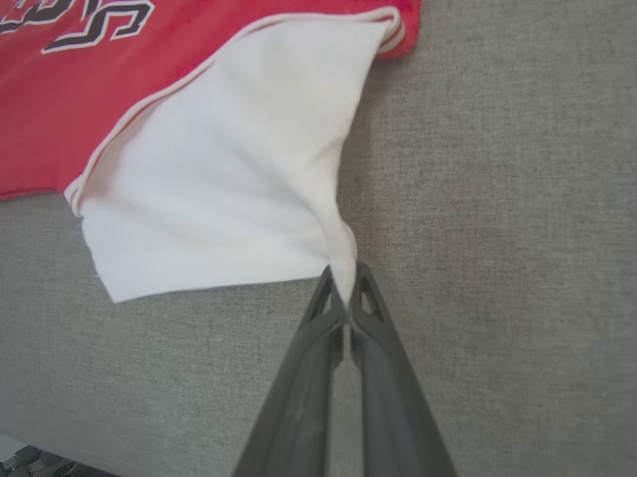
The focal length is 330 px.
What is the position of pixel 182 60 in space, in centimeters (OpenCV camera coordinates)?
(-5.8, -7.6, 14.4)

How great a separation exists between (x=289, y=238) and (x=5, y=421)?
0.19 metres

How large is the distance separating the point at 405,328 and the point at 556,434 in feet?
0.19

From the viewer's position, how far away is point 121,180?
14.4cm

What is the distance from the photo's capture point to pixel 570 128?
0.10 m

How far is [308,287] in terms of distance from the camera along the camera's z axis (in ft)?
0.40

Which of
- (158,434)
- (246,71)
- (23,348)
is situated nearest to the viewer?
(246,71)

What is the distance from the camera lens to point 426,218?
11.2 cm

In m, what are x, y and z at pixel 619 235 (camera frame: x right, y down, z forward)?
(0.095, -0.001, 0.092)

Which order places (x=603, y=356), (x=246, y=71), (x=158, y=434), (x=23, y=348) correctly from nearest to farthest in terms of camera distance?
(x=603, y=356) < (x=246, y=71) < (x=158, y=434) < (x=23, y=348)

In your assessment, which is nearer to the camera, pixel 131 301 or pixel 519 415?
pixel 519 415

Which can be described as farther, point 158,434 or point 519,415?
point 158,434

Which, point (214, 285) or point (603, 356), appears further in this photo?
point (214, 285)

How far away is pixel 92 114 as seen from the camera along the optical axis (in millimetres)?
158

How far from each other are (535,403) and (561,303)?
3.3 cm

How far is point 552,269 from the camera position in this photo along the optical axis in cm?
9.7

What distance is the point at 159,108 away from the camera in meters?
0.14

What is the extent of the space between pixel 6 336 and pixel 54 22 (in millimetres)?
171

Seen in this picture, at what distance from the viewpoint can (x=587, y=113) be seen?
99 millimetres

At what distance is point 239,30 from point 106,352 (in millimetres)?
151

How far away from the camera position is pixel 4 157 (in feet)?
0.58

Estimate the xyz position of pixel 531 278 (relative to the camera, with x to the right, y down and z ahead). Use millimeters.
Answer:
(69, 13, 99)

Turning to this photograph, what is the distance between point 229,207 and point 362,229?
0.168 feet
